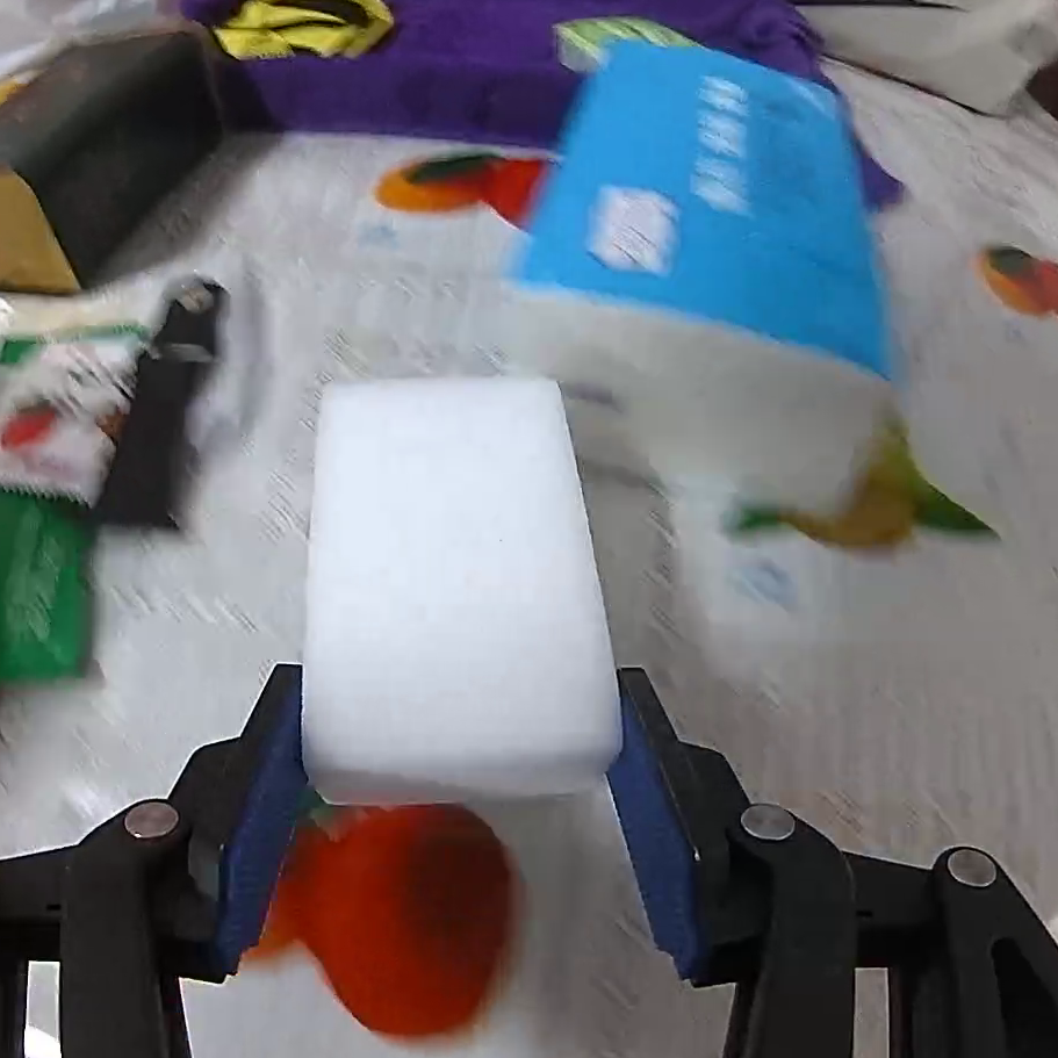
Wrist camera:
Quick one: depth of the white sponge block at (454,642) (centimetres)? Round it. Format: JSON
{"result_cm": 11}
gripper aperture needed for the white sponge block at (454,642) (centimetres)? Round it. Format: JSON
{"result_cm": 5}
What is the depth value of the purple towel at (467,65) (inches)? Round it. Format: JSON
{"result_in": 10}
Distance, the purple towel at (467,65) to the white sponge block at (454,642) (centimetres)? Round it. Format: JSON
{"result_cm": 24}
